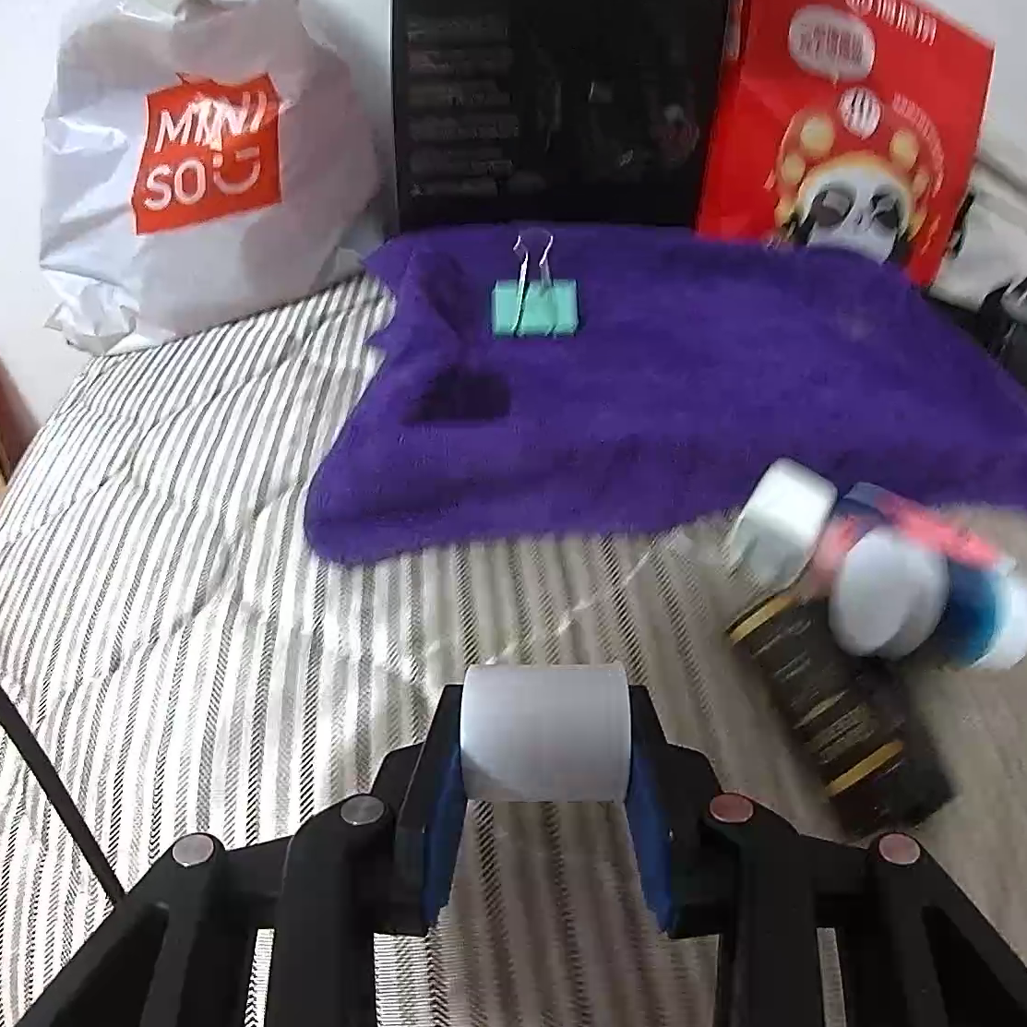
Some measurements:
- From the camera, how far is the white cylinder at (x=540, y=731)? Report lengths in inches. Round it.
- 4 inches.
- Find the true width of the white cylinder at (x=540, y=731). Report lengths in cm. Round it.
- 3 centimetres.
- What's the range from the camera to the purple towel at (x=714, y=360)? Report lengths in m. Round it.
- 0.27 metres.
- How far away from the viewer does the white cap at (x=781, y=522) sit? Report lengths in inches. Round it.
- 7 inches.
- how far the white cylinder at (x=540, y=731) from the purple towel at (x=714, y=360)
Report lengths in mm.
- 232 millimetres.
